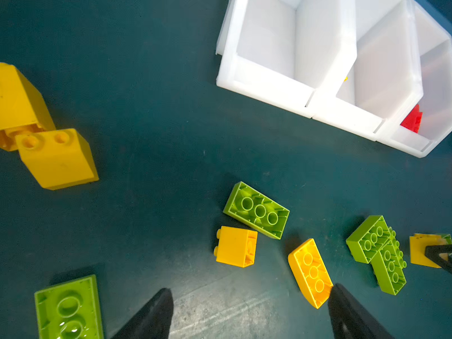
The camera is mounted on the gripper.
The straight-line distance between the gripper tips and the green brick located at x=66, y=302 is 14.0 cm.
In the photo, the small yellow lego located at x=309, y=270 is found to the right of the gripper.
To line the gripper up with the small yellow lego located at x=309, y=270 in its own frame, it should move 7.1 cm to the right and 8.6 cm down.
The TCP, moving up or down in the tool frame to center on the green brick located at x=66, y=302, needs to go 4.4 cm down.
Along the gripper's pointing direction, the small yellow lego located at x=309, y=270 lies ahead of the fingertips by 8.8 cm.
